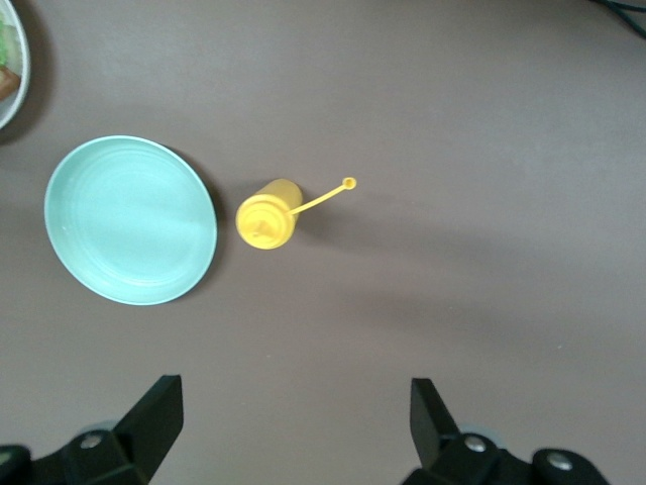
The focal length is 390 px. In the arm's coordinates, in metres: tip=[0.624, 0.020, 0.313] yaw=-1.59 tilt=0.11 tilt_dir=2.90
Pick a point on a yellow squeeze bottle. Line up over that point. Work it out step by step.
Yellow squeeze bottle: at (267, 216)
Spot straight below the gripper: (320, 234)
Offset right in the picture ≈ -0.038 m
Offset up in the picture ≈ 0.045 m
Picture right, in the arm's axes = (cos(yaw), sin(yaw)) = (cos(-1.59), sin(-1.59)) = (-0.019, -1.000)
Picture up, in the arm's axes = (-sin(yaw), cos(yaw)) = (1.000, -0.019)
Move = offset right × picture right + offset up × picture up = -0.038 × (-0.019, -1.000) + 0.045 × (1.000, -0.019) = (0.046, 0.037) m
Goal = tip + move = (0.624, 0.020) + (0.046, 0.037) = (0.670, 0.057) m
Length of the move = √(0.046² + 0.037²) = 0.059 m
Lined up before moving (within 0.02 m)? 0.059 ≥ 0.02, so no
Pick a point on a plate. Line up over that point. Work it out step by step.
Plate: at (131, 224)
Spot straight below the gripper: (320, 234)
Offset right in the picture ≈ -0.226 m
Offset up in the picture ≈ 0.015 m
Picture right, in the arm's axes = (cos(yaw), sin(yaw)) = (cos(-1.59), sin(-1.59)) = (-0.019, -1.000)
Picture up, in the arm's axes = (-sin(yaw), cos(yaw)) = (1.000, -0.019)
Move = offset right × picture right + offset up × picture up = -0.226 × (-0.019, -1.000) + 0.015 × (1.000, -0.019) = (0.019, 0.226) m
Goal = tip + move = (0.624, 0.020) + (0.019, 0.226) = (0.643, 0.246) m
Length of the move = √(0.019² + 0.226²) = 0.227 m
Lined up before moving (within 0.02 m)? 0.227 ≥ 0.02, so no
